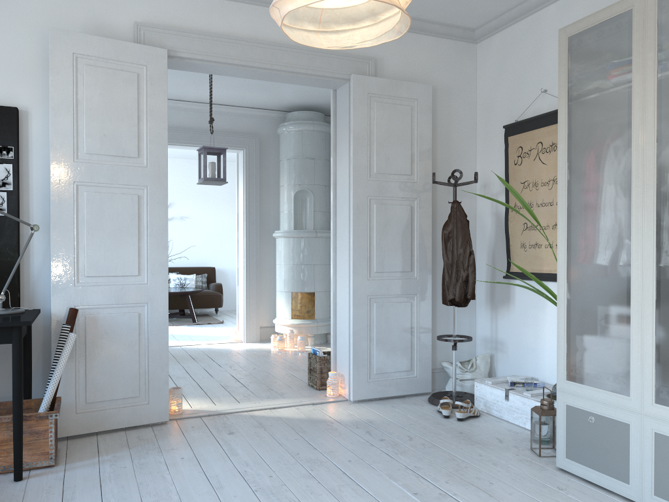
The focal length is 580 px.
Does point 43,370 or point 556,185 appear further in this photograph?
point 556,185

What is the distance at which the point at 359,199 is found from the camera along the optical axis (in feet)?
13.6

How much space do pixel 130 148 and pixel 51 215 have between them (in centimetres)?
61

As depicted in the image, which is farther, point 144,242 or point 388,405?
point 388,405

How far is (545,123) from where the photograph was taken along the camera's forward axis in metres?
3.90

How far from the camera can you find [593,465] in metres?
2.68

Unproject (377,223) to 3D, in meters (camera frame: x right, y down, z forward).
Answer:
(0.31, -0.28, 4.20)

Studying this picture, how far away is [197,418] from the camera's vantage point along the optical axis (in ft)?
12.4

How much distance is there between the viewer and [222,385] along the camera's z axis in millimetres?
4722

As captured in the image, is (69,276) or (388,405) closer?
(69,276)

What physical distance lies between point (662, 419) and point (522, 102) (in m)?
2.54

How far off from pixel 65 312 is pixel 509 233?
9.89ft

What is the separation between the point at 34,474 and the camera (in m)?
2.81

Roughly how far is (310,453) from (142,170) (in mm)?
1949

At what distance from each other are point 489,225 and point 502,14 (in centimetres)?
154

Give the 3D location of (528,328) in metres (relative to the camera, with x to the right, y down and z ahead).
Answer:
(1.38, 0.47, 4.12)

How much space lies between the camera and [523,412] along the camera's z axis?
3.56 m

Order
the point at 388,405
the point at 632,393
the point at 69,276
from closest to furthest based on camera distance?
1. the point at 632,393
2. the point at 69,276
3. the point at 388,405

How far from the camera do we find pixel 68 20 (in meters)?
3.46

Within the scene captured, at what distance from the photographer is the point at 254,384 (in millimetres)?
4734

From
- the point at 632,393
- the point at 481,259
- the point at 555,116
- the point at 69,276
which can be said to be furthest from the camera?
the point at 481,259

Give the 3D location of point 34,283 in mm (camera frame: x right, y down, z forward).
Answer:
(-1762, 127, 3400)

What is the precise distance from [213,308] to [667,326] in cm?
722
